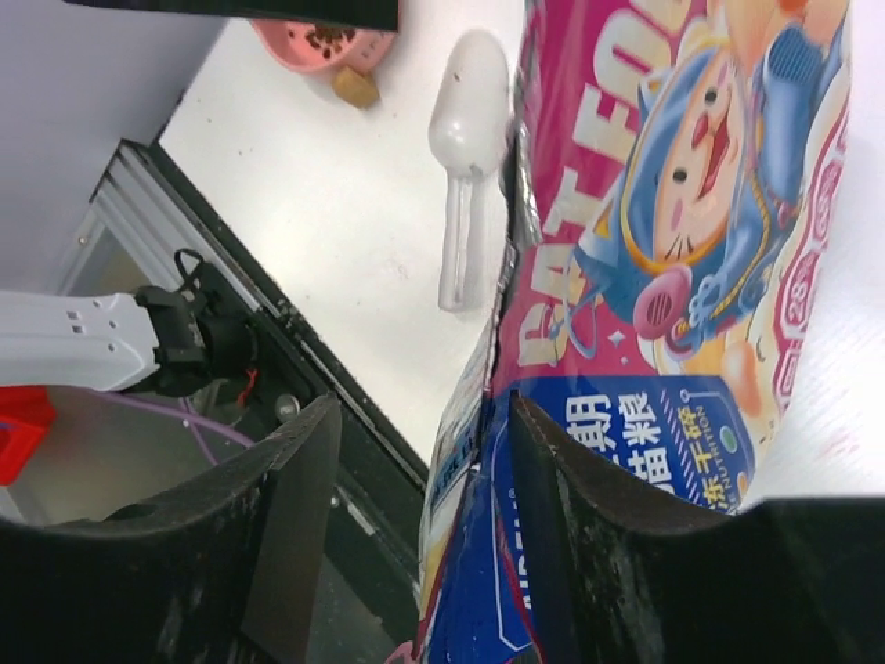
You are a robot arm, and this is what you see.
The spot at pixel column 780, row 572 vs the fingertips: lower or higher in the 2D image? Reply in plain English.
The spot at pixel column 780, row 572 is lower in the 2D image.
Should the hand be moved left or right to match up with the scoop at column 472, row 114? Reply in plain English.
Measured against the claw, the scoop at column 472, row 114 lies right.
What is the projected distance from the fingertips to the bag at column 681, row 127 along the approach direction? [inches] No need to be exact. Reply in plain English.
The axial distance from the jaws to the bag at column 681, row 127 is 3 in.
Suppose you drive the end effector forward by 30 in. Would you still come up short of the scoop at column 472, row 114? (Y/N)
N
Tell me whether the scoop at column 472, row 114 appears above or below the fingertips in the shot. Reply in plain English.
The scoop at column 472, row 114 appears above the fingertips in the shot.
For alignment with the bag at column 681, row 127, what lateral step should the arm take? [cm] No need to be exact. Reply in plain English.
To be in line with the bag at column 681, row 127, the fingertips should slide 8 cm right.
